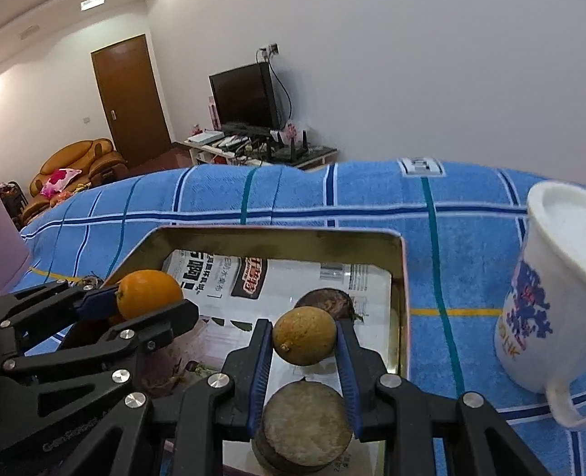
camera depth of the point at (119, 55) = 289 cm.
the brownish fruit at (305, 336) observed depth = 10 cm.
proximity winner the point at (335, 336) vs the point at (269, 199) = The point at (335, 336).
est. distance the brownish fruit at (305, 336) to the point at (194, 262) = 16 cm.
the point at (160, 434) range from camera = 6 cm.
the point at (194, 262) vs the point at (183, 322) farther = The point at (194, 262).
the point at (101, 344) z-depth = 9 cm.
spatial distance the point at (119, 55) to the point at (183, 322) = 469 cm.
